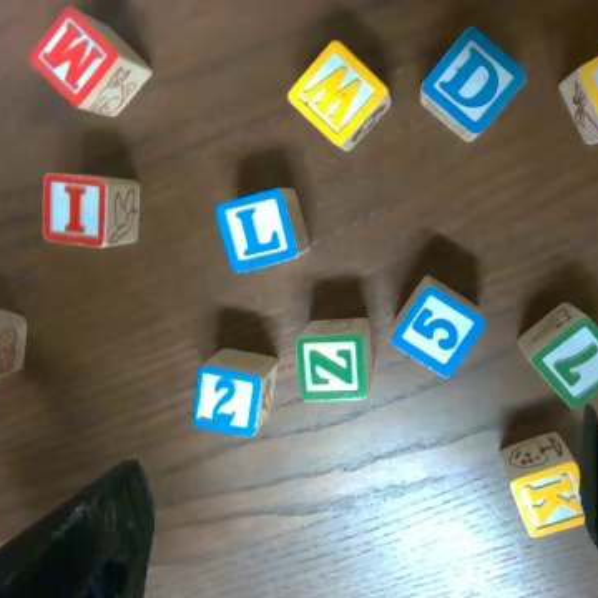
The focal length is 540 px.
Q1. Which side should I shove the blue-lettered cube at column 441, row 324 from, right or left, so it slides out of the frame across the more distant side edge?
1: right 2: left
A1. 1

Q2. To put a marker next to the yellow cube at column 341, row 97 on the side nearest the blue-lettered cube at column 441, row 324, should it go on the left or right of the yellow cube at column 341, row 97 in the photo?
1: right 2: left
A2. 1

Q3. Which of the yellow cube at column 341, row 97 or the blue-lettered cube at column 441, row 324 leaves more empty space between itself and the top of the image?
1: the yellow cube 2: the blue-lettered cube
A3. 2

